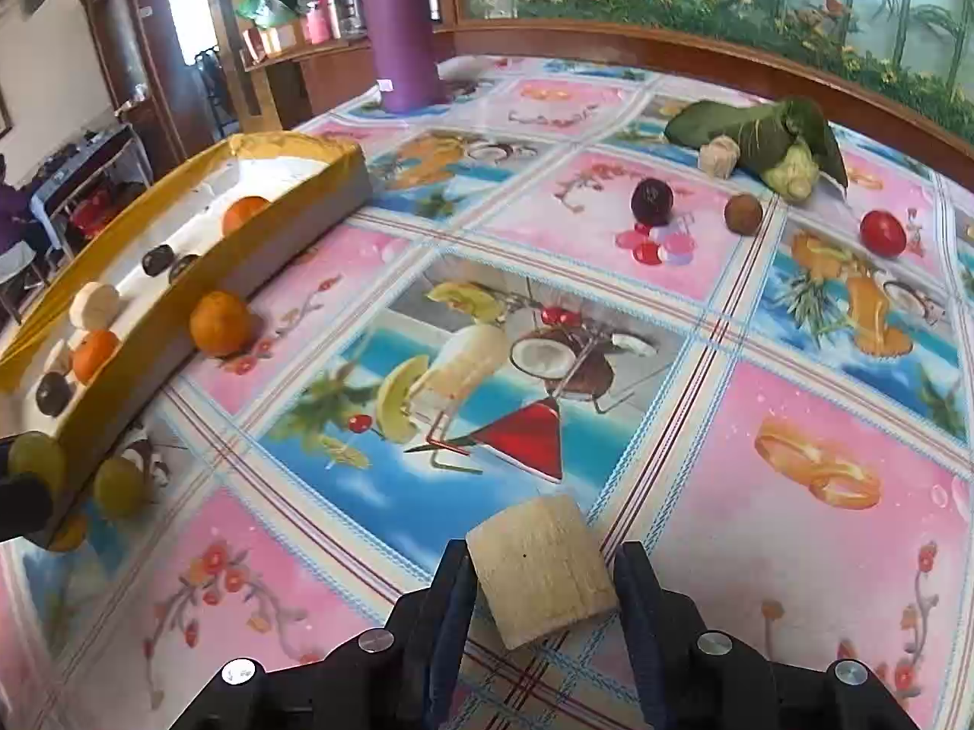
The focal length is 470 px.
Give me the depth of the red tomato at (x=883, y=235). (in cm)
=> The red tomato at (x=883, y=235) sits 20.9 centimeters from the camera.
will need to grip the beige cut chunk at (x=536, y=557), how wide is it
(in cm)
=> To grasp the beige cut chunk at (x=536, y=557), the gripper must open about 2.8 centimeters.
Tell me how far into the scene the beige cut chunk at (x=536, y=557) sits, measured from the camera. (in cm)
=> The depth at the beige cut chunk at (x=536, y=557) is 10.0 centimeters.
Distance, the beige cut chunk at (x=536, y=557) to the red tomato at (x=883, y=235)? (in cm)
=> The distance from the beige cut chunk at (x=536, y=557) to the red tomato at (x=883, y=235) is 27.9 centimeters.
